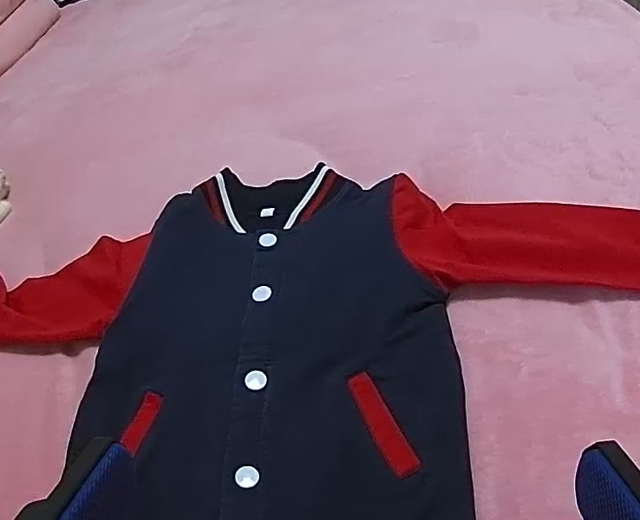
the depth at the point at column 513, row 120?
approx. 33.1 in
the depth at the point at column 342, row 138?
approx. 34.3 in
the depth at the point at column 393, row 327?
approx. 22.8 in
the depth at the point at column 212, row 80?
approx. 43.6 in
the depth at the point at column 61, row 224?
approx. 33.5 in
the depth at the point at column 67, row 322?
approx. 27.1 in
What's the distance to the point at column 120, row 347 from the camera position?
approx. 24.6 in
